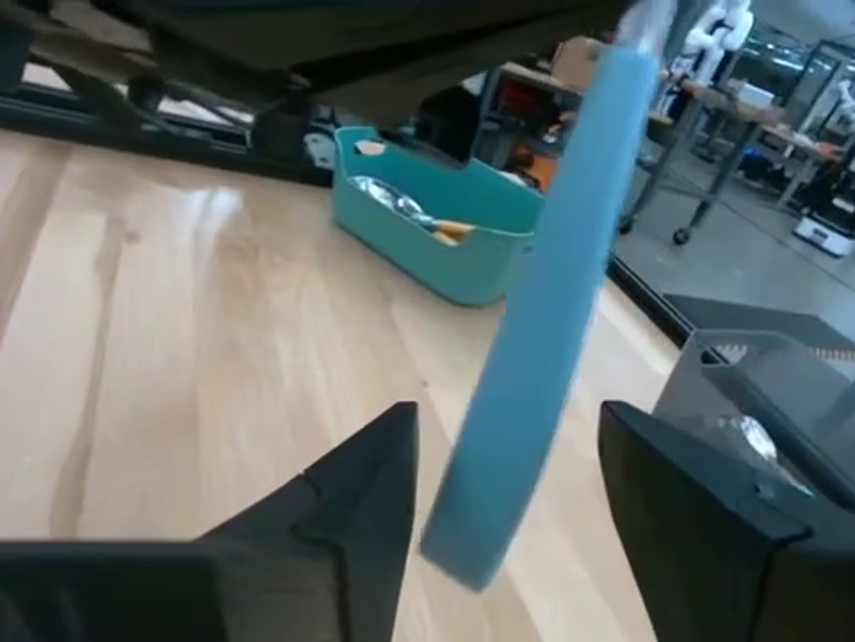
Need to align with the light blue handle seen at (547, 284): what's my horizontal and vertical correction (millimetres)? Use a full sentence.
The planar move that aligns the end effector with the light blue handle seen at (547, 284) is 5 millimetres right and 28 millimetres up.
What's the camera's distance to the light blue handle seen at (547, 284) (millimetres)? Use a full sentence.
The picture puts the light blue handle seen at (547, 284) at a depth of 96 millimetres.
